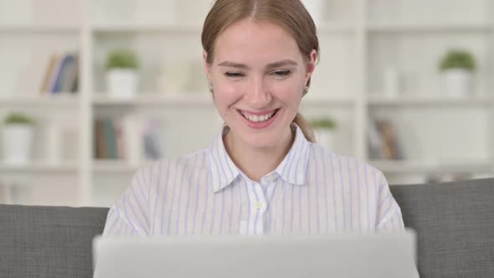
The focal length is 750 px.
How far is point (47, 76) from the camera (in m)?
4.324
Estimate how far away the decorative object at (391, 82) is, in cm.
427.0
